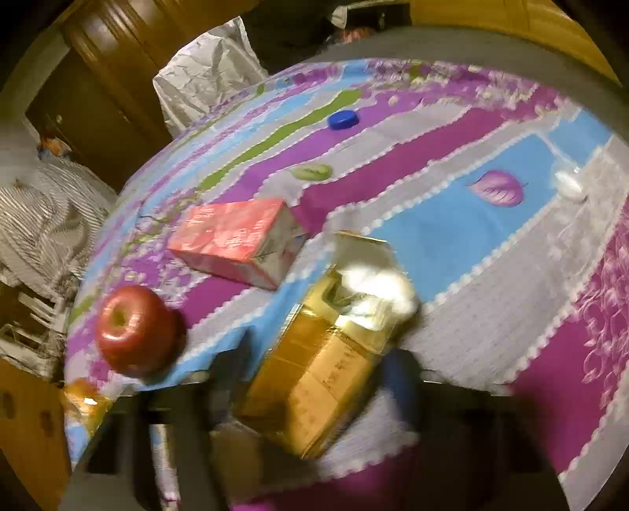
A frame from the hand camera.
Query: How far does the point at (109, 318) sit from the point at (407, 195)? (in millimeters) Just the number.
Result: 220
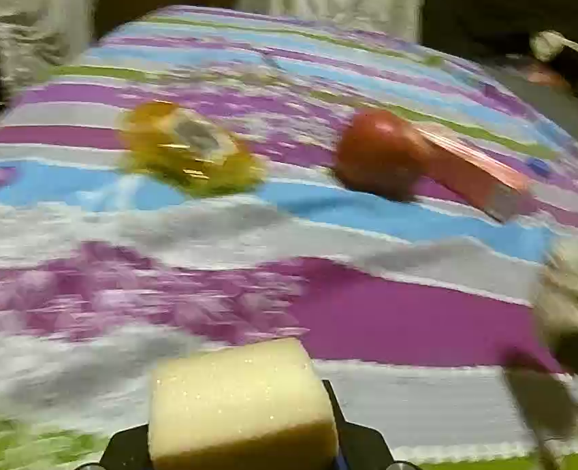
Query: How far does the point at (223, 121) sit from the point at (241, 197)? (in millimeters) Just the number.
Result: 166
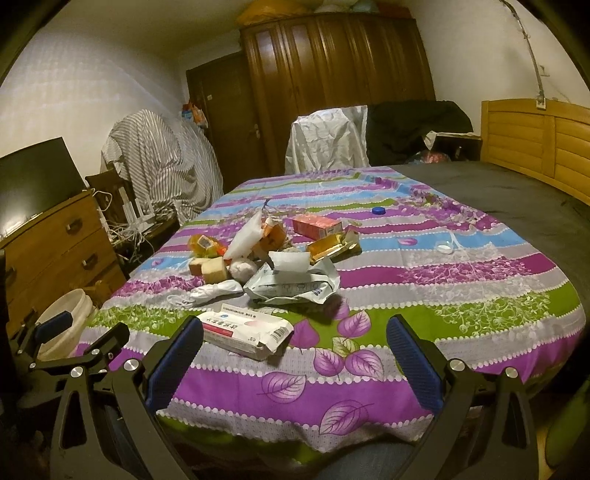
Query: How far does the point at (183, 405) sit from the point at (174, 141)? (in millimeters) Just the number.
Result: 1904
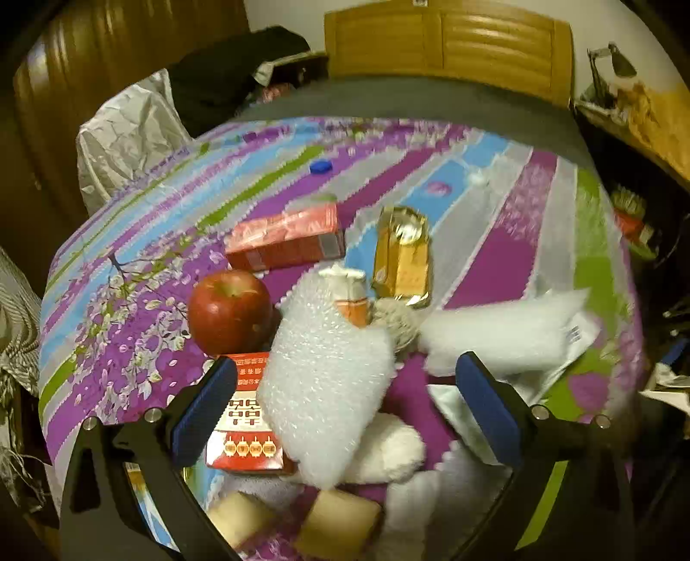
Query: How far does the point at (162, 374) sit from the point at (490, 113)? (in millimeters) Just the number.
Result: 885
